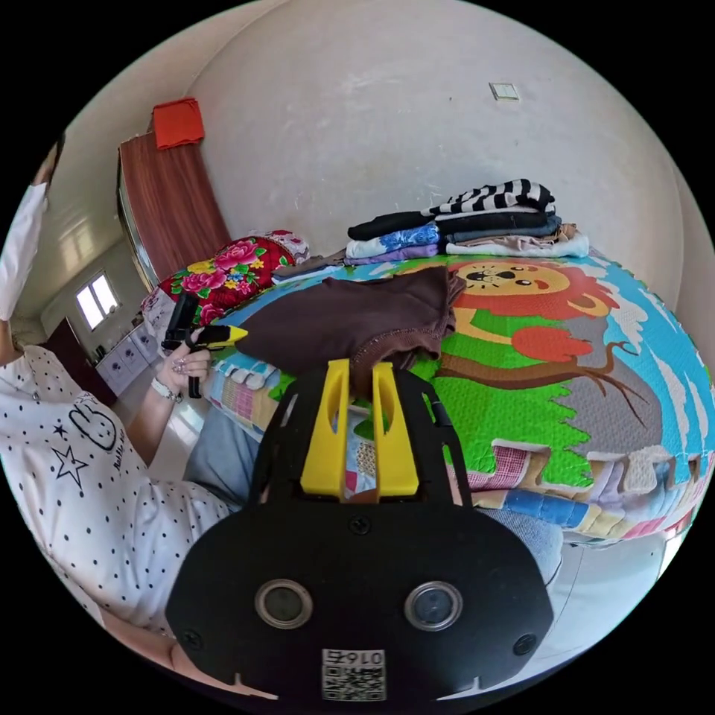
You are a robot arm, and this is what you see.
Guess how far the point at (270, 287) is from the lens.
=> 129.0 cm or so.
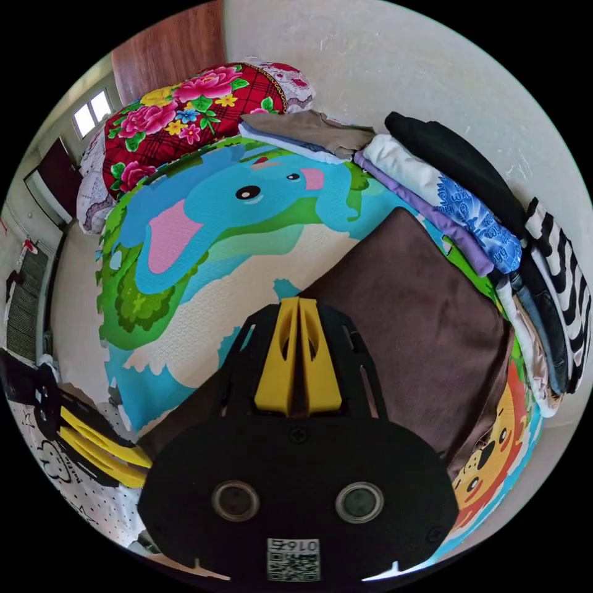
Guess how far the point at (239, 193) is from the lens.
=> 37.0 cm or so.
